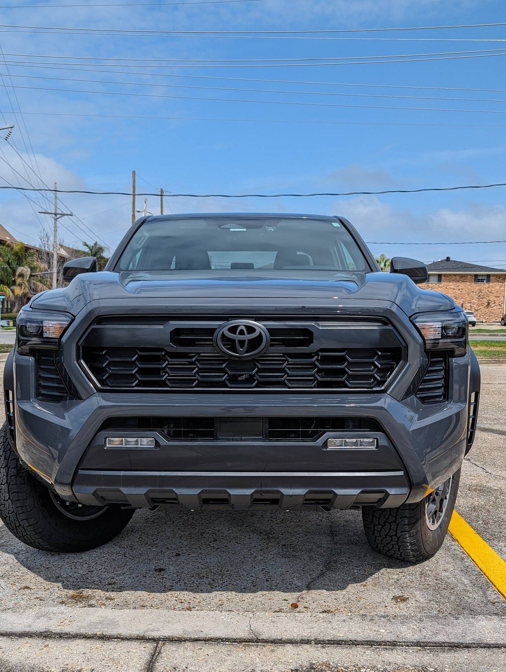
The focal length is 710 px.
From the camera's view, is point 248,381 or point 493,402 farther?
point 493,402

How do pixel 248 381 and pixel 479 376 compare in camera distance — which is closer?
pixel 248 381

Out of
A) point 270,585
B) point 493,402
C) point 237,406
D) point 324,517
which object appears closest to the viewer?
point 237,406

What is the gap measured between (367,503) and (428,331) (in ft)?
2.36

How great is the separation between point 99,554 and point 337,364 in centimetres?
176

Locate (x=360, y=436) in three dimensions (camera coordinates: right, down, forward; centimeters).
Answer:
(40, 38, 266)

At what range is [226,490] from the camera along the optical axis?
2.65 m

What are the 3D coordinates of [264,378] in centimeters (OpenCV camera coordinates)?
(4, 17, 274)

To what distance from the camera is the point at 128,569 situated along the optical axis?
3419mm

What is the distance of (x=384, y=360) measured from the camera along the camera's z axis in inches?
110

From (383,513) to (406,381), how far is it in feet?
2.89

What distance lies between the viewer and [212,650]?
102 inches

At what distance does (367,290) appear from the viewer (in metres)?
2.88

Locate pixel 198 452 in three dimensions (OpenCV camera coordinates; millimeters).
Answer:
(-206, 440, 2641)

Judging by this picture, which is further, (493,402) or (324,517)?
(493,402)

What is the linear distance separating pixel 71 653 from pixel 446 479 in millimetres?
1651

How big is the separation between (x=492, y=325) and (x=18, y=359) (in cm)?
6610

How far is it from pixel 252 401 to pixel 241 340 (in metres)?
0.23

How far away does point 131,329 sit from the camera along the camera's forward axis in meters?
2.75

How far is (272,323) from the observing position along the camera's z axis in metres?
2.74

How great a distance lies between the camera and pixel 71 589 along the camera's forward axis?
3.17m

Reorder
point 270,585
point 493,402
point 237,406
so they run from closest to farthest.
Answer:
point 237,406 → point 270,585 → point 493,402

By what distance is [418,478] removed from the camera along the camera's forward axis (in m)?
2.72
